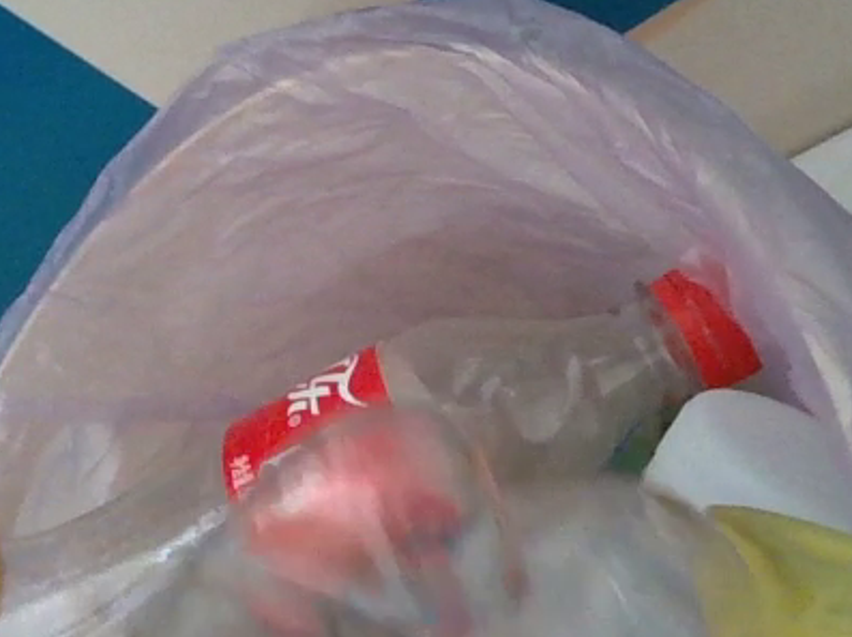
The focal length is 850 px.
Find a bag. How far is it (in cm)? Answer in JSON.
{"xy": [372, 172], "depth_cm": 25.7}
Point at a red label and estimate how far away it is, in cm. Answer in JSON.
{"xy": [353, 384], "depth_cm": 20.3}
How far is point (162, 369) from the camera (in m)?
0.297
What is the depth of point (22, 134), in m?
0.393
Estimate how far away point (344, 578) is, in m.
0.186
